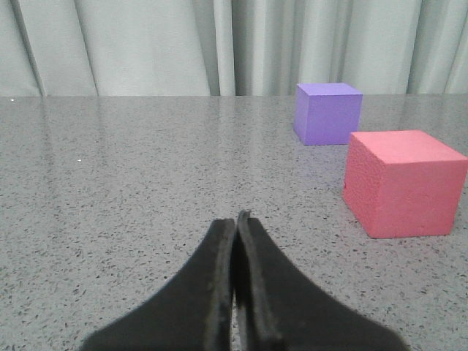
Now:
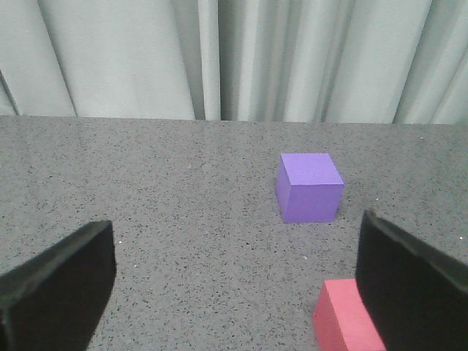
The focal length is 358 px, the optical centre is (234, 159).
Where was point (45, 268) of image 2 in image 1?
on the gripper
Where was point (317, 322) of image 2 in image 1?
[348, 189]
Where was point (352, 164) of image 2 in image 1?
[370, 115]
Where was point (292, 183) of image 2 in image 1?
[310, 94]
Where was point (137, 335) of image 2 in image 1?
[157, 207]
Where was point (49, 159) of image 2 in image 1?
[71, 117]
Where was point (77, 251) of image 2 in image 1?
on the gripper
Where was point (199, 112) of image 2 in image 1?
[214, 89]
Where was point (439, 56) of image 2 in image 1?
[442, 21]
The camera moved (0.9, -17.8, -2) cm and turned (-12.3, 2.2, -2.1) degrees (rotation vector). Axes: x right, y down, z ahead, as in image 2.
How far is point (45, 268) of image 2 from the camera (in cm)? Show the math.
In image 1: it moves with the camera, so can't triangulate
Depth by eye ≈ 7.0 cm
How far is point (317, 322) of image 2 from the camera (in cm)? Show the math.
In image 1: (348, 189)
Lens distortion: small
Corrected for the turn = (348, 189) rotated by (12.3, -2.2, 2.1) degrees = (334, 116)
Shift in y = 116 − 322 = -206 px
Pixels from centre = 116 − 159 = -43 px
Depth = (focal length × move down − pixels from centre × move ahead) / shift = (358 × (-17.8) − (-43) × (-2)) / (-206) = (-6372.4 − 86) / (-206) = -6458.4 / (-206) = 31.4 cm
